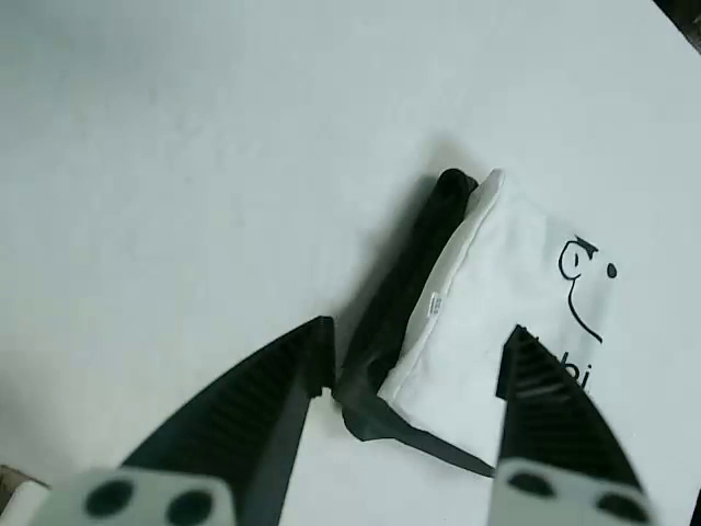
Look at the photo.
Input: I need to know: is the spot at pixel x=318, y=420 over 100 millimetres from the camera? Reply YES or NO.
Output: YES.
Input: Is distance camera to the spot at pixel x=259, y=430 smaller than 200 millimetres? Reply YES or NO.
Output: YES.
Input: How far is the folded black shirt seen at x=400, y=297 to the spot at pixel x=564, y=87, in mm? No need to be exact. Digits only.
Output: 213
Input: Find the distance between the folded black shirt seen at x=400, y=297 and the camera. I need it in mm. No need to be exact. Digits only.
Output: 288
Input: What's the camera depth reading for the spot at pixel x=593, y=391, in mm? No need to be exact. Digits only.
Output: 385
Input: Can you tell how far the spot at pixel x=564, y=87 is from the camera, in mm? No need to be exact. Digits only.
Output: 368
